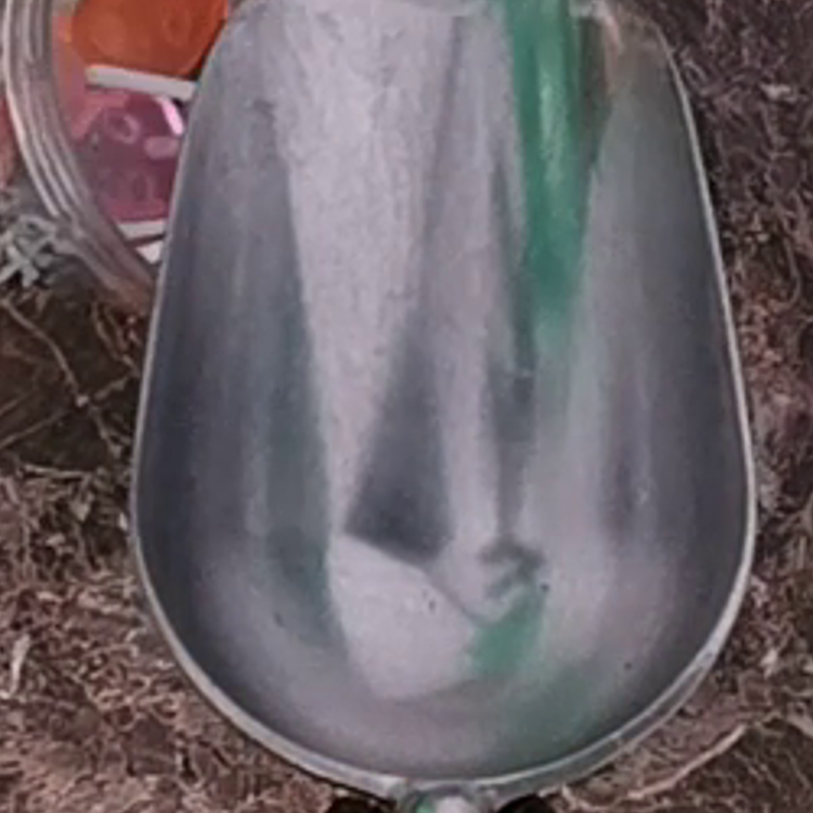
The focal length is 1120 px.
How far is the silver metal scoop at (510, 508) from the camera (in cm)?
10.5
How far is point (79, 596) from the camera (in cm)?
19.0
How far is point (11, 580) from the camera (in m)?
0.183
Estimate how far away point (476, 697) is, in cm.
9.2
